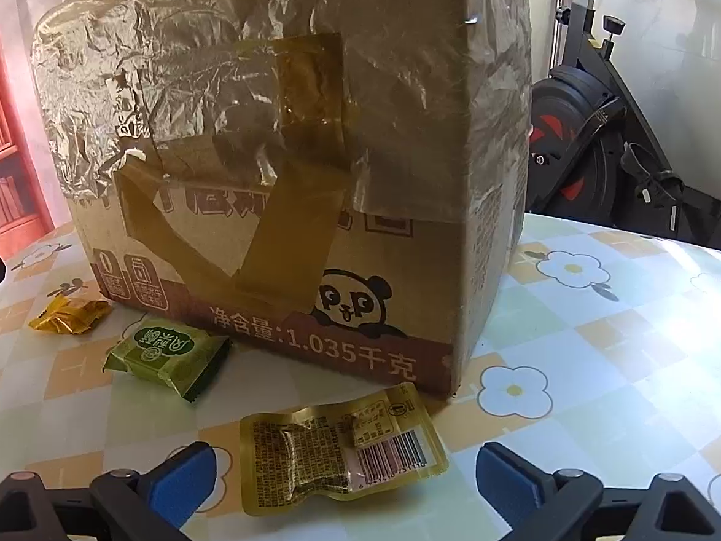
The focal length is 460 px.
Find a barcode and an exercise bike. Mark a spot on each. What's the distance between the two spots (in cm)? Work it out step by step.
Barcode: at (394, 456), depth ≈ 18.1 cm
Exercise bike: at (626, 106), depth ≈ 78.0 cm
Difference in the image plane ≈ 82.3 cm
Depth difference = 78.0 - 18.1 = 59.9 cm
Distance = √(difference in the image plane² + depth difference²) = √(82.3² + 59.9²) = 101.8 cm
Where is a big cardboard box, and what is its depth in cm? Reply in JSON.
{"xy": [286, 176], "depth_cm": 16.8}
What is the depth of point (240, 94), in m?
0.163
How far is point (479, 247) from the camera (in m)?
0.188
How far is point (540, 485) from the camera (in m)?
0.090
